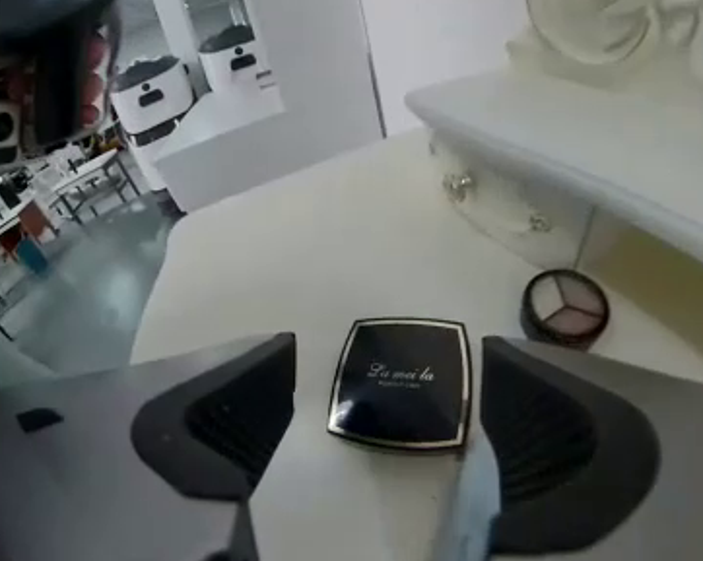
The black square compact at [404, 389] lies at roughly 14 centimeters from the camera.
Of the two, the spot at [298, 311] and the small round eyeshadow pot at [568, 307], the one nearest the camera is the small round eyeshadow pot at [568, 307].
In camera coordinates, the spot at [459, 284] has a depth of 19 centimeters.
In this image, the depth of the spot at [618, 181] is roughly 9 centimeters.
From the camera, the spot at [480, 14] is more distant than the spot at [321, 375] by 5 centimeters.
The estimated depth of the spot at [496, 311] from the camera is 17 centimeters.
The Euclidean distance from the small round eyeshadow pot at [568, 307] to the black square compact at [404, 389] measures 10 centimeters.
